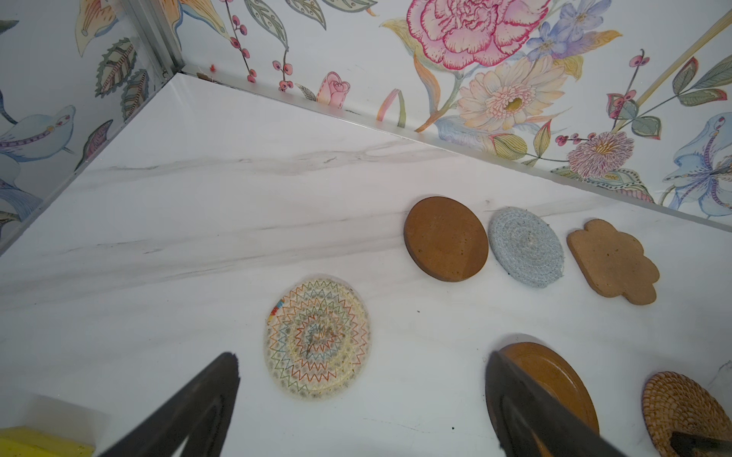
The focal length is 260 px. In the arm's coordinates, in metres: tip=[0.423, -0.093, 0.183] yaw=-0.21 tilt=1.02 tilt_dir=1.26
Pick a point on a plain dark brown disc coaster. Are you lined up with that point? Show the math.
Plain dark brown disc coaster: pixel (445, 238)
Where the gripper would land, going straight down: (333, 380)
Error right in the image ≈ 0.130 m
Error up in the image ≈ 0.142 m
Image right, in the arm's axes = (cos(yaw), sin(yaw)) = (cos(-0.21), sin(-0.21)) = (0.978, -0.208)
Image up, in the arm's axes = (-sin(yaw), cos(yaw)) = (0.208, 0.978)
Move = error right × image right + error up × image up = 0.130 × (0.978, -0.208) + 0.142 × (0.208, 0.978) = (0.157, 0.112) m
New position = tip + move = (0.423, -0.093) + (0.157, 0.112) = (0.580, 0.019) m
Length of the move = √(0.157² + 0.112²) = 0.193 m
Lined up (within 0.02 m)? 0.193 ≥ 0.02, so no
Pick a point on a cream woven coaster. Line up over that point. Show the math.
Cream woven coaster: pixel (316, 338)
Where the gripper would land, going straight down: (333, 380)
Error right in the image ≈ -0.017 m
Error up in the image ≈ 0.034 m
Image right, in the arm's axes = (cos(yaw), sin(yaw)) = (cos(-0.21), sin(-0.21)) = (0.978, -0.208)
Image up, in the arm's axes = (-sin(yaw), cos(yaw)) = (0.208, 0.978)
Move = error right × image right + error up × image up = -0.017 × (0.978, -0.208) + 0.034 × (0.208, 0.978) = (-0.010, 0.037) m
New position = tip + move = (0.423, -0.093) + (-0.010, 0.037) = (0.413, -0.056) m
Length of the move = √((-0.010)² + 0.037²) = 0.038 m
Lined up to begin with (within 0.02 m)? 0.038 ≥ 0.02, so no
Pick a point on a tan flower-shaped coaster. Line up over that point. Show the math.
Tan flower-shaped coaster: pixel (613, 261)
Where the gripper would land, going straight down: (333, 380)
Error right in the image ≈ 0.372 m
Error up in the image ≈ 0.129 m
Image right, in the arm's axes = (cos(yaw), sin(yaw)) = (cos(-0.21), sin(-0.21)) = (0.978, -0.208)
Image up, in the arm's axes = (-sin(yaw), cos(yaw)) = (0.208, 0.978)
Move = error right × image right + error up × image up = 0.372 × (0.978, -0.208) + 0.129 × (0.208, 0.978) = (0.391, 0.049) m
New position = tip + move = (0.423, -0.093) + (0.391, 0.049) = (0.814, -0.044) m
Length of the move = √(0.391² + 0.049²) = 0.394 m
Lined up to begin with (within 0.02 m)? 0.394 ≥ 0.02, so no
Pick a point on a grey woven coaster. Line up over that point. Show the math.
Grey woven coaster: pixel (525, 247)
Where the gripper would land, going straight down: (333, 380)
Error right in the image ≈ 0.243 m
Error up in the image ≈ 0.141 m
Image right, in the arm's axes = (cos(yaw), sin(yaw)) = (cos(-0.21), sin(-0.21)) = (0.978, -0.208)
Image up, in the arm's axes = (-sin(yaw), cos(yaw)) = (0.208, 0.978)
Move = error right × image right + error up × image up = 0.243 × (0.978, -0.208) + 0.141 × (0.208, 0.978) = (0.267, 0.087) m
New position = tip + move = (0.423, -0.093) + (0.267, 0.087) = (0.690, -0.006) m
Length of the move = √(0.267² + 0.087²) = 0.281 m
Lined up to begin with (within 0.02 m)? 0.281 ≥ 0.02, so no
